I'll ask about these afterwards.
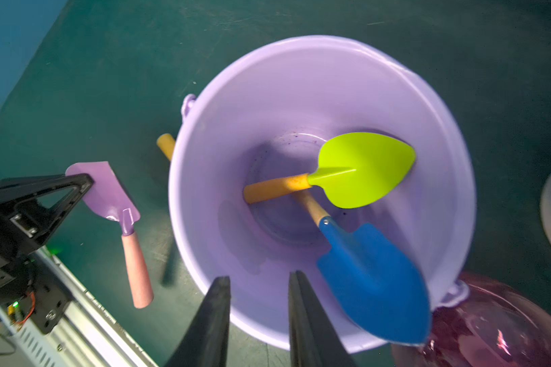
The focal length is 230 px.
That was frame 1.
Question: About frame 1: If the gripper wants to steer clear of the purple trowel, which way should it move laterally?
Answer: right

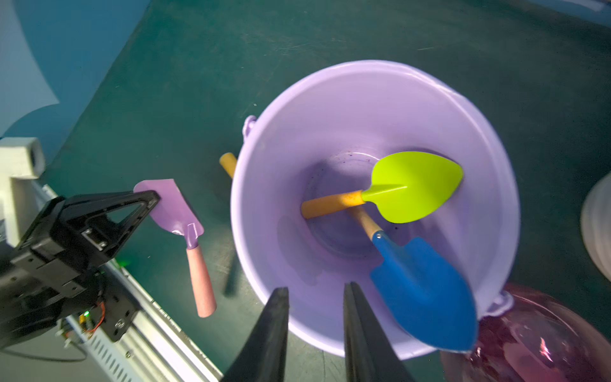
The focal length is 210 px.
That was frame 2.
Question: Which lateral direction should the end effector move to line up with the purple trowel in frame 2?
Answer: left

